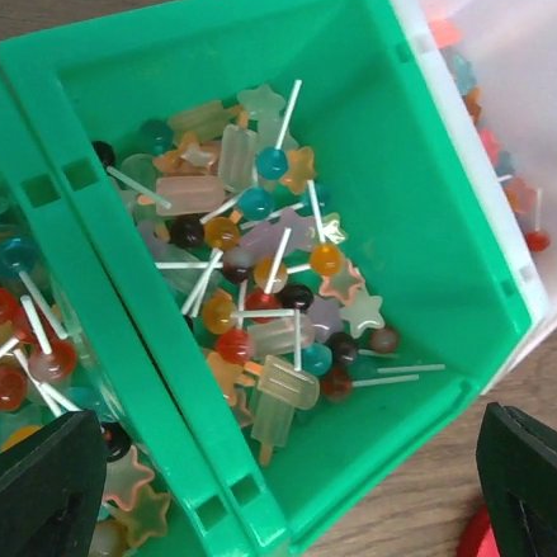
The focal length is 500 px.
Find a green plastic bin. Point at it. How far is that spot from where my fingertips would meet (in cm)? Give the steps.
Where the fingertips would meet: at (292, 438), depth ≈ 9.5 cm
Green plastic bin: at (90, 80), depth ≈ 13.5 cm
Ahead = object depth - fingertip depth = 13.5 - 9.5 = 4.0 cm
Right of the fingertips ≈ -5.5 cm
Down from the fingertips ≈ -8.3 cm
Distance = √(ahead² + right² + down²) = √(4.0² + (-5.5)² + (-8.3)²) = 10.7 cm
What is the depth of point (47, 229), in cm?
11.5
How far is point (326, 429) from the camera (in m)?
0.204
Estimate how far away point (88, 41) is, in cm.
12.4
